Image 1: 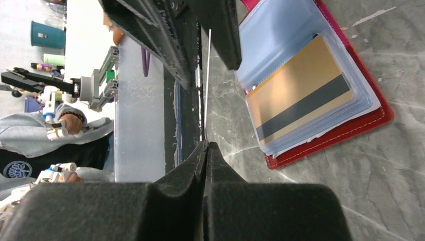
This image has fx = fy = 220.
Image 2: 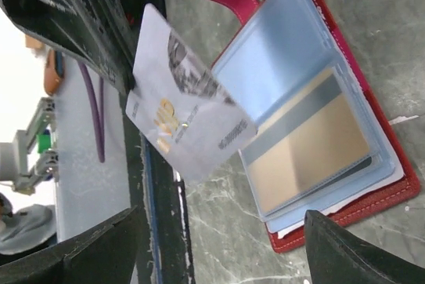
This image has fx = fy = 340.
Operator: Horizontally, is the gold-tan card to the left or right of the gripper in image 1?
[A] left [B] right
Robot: B
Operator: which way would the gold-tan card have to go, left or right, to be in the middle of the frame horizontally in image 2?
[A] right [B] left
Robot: B
